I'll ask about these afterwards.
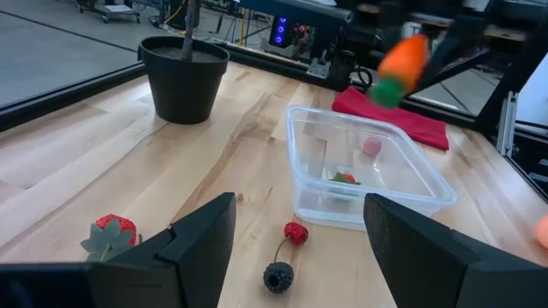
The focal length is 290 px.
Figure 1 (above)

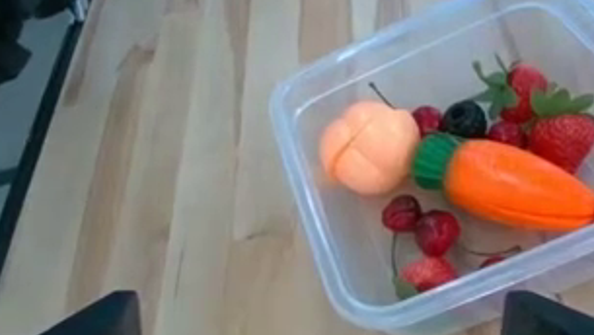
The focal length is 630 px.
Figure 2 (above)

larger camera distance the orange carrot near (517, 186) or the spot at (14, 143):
The spot at (14, 143).
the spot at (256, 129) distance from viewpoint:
44.6 centimeters.
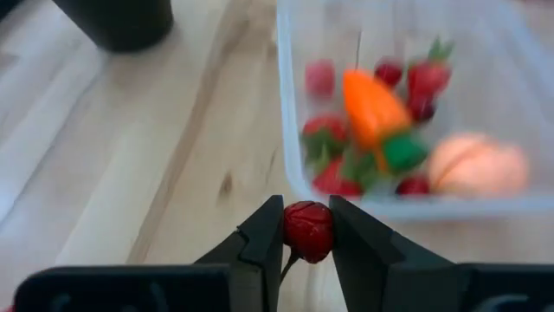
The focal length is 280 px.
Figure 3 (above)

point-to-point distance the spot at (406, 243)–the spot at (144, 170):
19.7 centimeters.
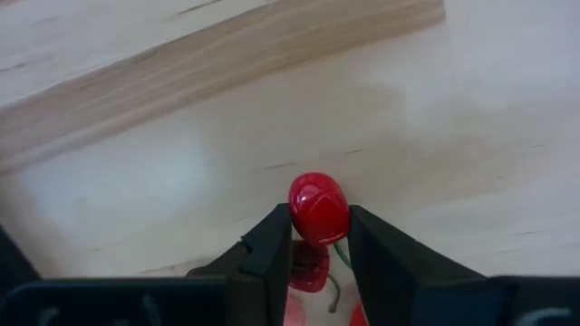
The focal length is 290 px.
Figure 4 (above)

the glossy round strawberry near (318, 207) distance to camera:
10.1 centimeters.
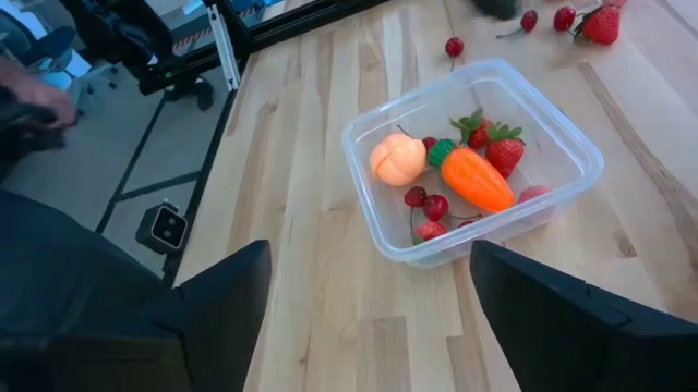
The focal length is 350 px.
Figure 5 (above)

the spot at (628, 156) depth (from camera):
29.9 centimeters.
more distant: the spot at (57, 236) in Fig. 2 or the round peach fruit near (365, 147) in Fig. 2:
The spot at (57, 236) in Fig. 2.
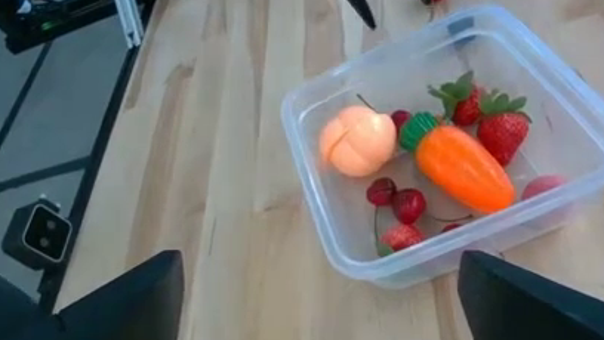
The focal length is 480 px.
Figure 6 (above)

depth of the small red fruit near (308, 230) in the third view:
9.4 centimeters.
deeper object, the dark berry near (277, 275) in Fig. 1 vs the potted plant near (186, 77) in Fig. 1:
The potted plant.
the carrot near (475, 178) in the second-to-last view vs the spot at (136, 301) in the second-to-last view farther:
The spot at (136, 301) in the second-to-last view.
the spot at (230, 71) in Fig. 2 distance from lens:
50.0 centimeters.
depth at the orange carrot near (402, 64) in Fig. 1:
26.1 centimeters.
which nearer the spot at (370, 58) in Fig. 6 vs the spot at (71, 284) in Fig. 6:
The spot at (370, 58) in Fig. 6.
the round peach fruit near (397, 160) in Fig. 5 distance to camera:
33.6 centimeters.
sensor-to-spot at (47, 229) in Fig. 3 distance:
19.0 centimeters.
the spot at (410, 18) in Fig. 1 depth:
28.9 centimeters.
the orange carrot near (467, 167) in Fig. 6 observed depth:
30.3 centimeters.
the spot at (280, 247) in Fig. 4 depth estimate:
7.3 centimeters.
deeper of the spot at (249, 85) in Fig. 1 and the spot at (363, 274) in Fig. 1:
The spot at (249, 85) in Fig. 1.
